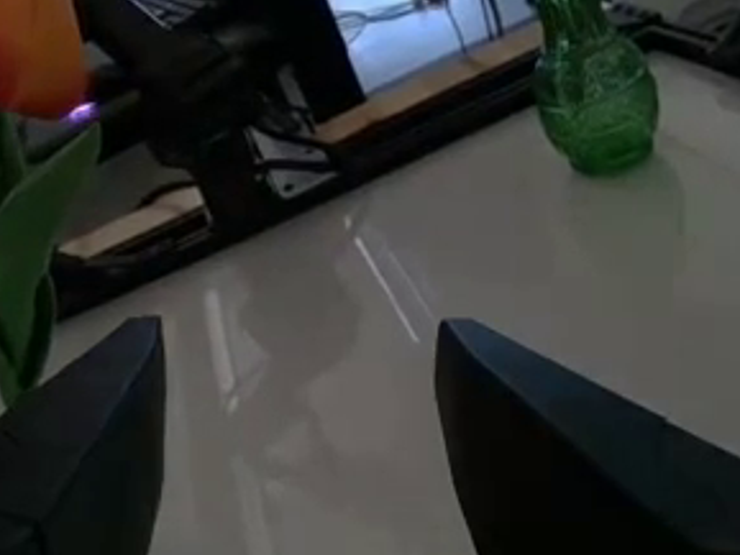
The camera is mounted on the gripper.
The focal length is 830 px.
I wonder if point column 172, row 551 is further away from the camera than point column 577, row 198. No.
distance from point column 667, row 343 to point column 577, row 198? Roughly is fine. Approximately 16 centimeters.
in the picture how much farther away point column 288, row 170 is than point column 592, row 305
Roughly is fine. Approximately 25 centimeters.
